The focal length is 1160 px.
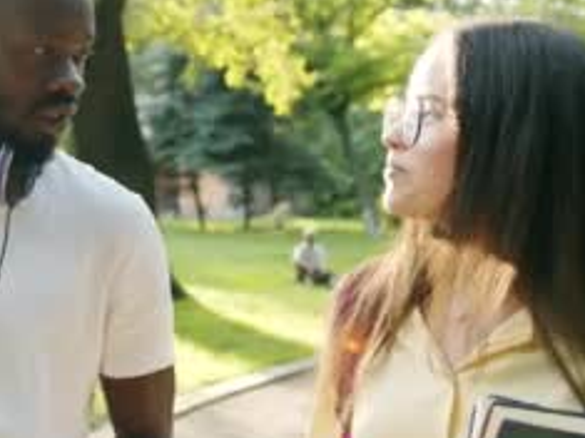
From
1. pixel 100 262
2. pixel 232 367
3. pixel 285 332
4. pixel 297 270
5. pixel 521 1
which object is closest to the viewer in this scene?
pixel 100 262

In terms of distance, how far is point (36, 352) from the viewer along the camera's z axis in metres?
2.06

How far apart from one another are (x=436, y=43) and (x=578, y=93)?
31 cm

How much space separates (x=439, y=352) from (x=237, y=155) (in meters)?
49.7

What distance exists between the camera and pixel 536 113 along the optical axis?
2.20 metres

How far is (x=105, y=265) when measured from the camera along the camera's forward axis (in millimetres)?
2189

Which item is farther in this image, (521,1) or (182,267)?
(521,1)

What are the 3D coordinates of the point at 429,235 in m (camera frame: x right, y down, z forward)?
(0.27, 0.03, 2.43)

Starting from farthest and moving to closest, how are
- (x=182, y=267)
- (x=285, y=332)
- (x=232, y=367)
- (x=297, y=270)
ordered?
1. (x=182, y=267)
2. (x=297, y=270)
3. (x=285, y=332)
4. (x=232, y=367)

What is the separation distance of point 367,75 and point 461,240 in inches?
1387

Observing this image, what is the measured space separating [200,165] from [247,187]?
3234 millimetres

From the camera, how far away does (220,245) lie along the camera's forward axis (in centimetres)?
3901

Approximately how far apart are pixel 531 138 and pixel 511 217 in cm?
15

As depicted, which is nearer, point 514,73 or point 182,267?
point 514,73

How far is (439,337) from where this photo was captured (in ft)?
7.89

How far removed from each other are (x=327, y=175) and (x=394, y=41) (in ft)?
73.3

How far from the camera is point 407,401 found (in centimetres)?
226

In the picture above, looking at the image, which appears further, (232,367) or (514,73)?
(232,367)

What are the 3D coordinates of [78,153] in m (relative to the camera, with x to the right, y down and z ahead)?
(-2.79, -0.86, 14.93)

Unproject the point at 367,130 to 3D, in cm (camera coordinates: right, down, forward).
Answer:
(339, -410, 5432)

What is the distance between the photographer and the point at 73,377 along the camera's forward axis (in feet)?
7.02

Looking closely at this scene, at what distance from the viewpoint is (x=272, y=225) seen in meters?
54.9

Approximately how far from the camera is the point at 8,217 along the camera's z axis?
2.09 meters
